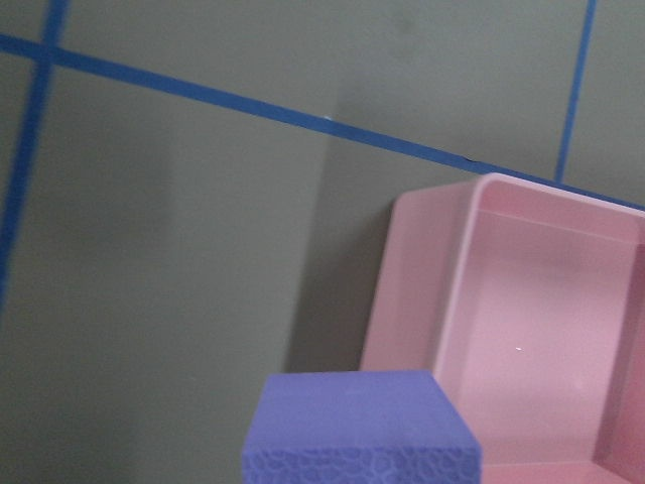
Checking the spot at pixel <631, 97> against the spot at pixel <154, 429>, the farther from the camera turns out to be the spot at pixel <631, 97>.
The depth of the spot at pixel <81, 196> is 287mm.
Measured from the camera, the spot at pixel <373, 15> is 343mm away.
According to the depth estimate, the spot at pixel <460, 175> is 381mm from the camera.
